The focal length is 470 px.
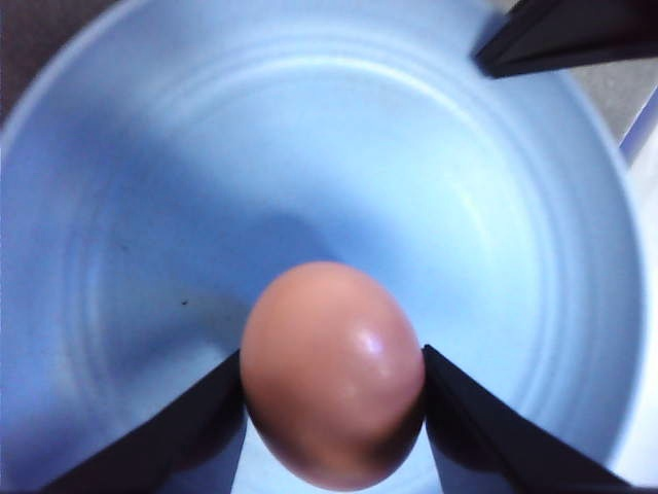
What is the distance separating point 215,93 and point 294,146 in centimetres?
3.1

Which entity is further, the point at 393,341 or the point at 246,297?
the point at 246,297

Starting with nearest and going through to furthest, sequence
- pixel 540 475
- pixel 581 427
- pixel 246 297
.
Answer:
pixel 540 475 → pixel 246 297 → pixel 581 427

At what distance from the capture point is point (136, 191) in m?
0.149

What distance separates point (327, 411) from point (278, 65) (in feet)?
0.394

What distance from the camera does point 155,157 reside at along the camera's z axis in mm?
152

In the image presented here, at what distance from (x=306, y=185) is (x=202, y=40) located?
2.25 inches

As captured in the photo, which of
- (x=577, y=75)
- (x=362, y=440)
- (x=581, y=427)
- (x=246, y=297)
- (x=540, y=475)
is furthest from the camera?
(x=577, y=75)

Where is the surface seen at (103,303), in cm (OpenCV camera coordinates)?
(-7.3, 1.7, 14.3)

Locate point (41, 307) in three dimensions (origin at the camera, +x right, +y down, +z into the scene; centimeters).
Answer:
(-8.4, 1.7, 13.1)

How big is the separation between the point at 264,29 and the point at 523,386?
0.158m

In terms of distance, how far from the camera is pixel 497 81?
179 millimetres

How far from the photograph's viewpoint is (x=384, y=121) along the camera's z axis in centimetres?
17.0

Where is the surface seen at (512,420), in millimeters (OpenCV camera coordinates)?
(31, 32, 86)

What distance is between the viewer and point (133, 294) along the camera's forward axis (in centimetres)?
14.8

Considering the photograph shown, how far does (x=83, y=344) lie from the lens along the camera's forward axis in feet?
0.452

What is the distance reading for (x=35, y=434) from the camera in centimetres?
12.8

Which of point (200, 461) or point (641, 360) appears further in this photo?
point (641, 360)

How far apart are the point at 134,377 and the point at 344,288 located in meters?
0.083

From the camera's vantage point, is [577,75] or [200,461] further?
[577,75]

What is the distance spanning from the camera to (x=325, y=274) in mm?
106

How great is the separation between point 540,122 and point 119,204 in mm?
154

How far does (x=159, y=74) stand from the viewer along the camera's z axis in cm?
14.9
